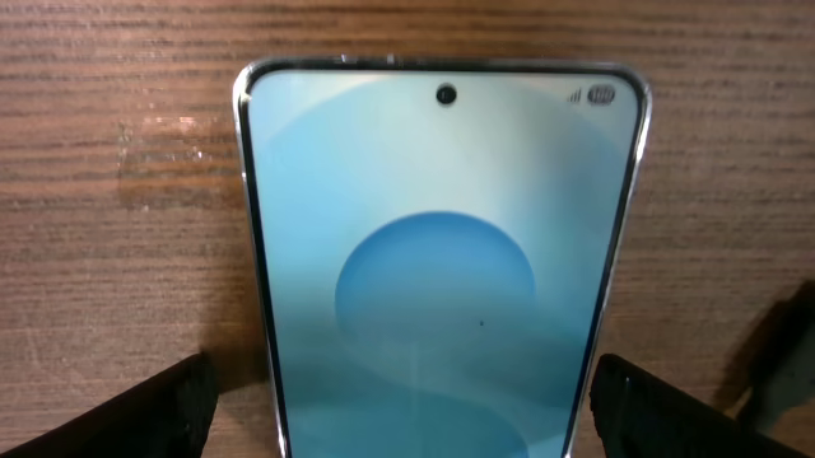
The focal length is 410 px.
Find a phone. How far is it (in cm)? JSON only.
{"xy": [439, 171], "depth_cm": 7.7}
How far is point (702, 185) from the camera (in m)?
0.087
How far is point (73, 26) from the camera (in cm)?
7.0
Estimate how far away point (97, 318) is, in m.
0.091
